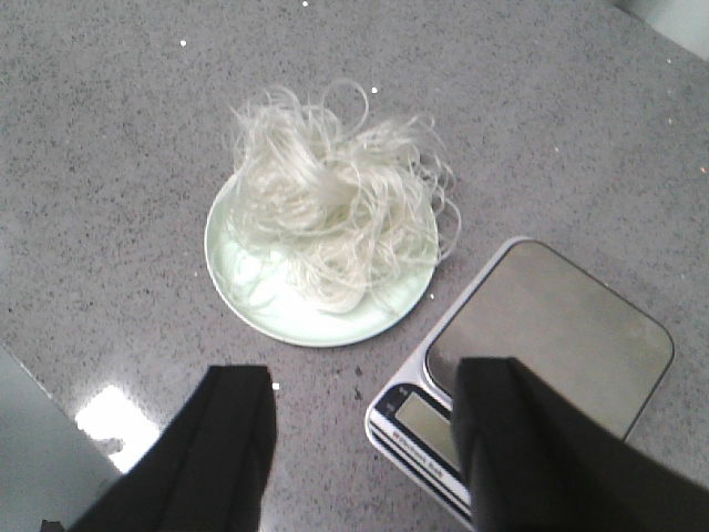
Judging from the image, how far is the surface at (651, 443) from the surface at (430, 206), in cm? -> 23.6 cm
please estimate depth for the surface at (228, 100)
[cm] -> 50.7 cm
distance from camera to the surface at (327, 178), in cm? -> 38.5 cm
Let me know whether the surface at (44, 222) is farther from the camera than 67 cm. -> no
